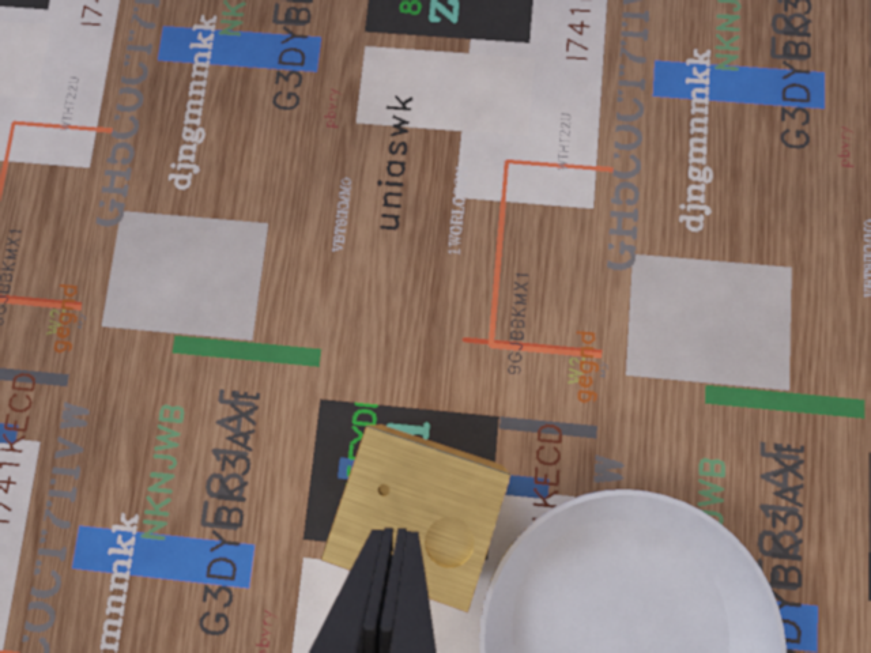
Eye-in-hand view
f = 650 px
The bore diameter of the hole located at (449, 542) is 21 millimetres.
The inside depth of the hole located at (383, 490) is 7 millimetres.
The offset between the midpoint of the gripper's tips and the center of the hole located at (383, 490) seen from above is 16 millimetres.
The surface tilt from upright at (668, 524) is 57 deg.
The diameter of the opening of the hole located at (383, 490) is 5 millimetres.
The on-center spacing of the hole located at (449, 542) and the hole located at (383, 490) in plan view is 35 millimetres.
